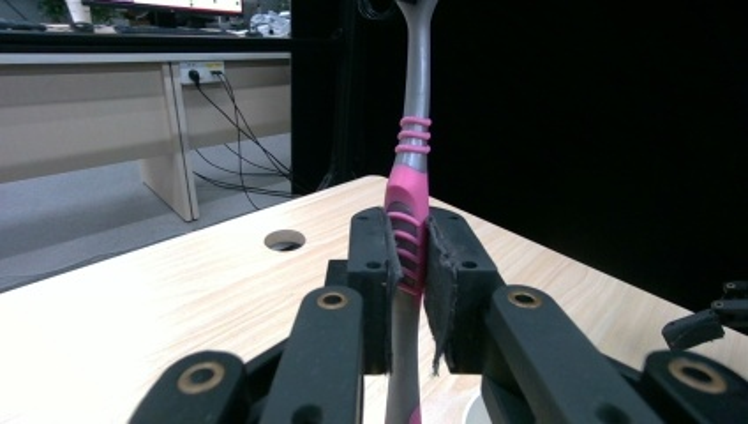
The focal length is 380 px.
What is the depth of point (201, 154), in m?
2.049
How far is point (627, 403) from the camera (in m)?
0.047
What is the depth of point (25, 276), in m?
1.321
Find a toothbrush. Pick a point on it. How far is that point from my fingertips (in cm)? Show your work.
Where the fingertips would meet: at (406, 237), depth ≈ 11.4 cm
Toothbrush: at (406, 196), depth ≈ 9.8 cm
Forward = object depth - fingertip depth = 9.8 - 11.4 = -1.6 cm
Right of the fingertips ≈ -0.1 cm
Down from the fingertips ≈ -1.1 cm
Straight-line distance = √(forward² + right² + down²) = √((-1.6)² + (-0.1)² + (-1.1)²) = 1.9 cm
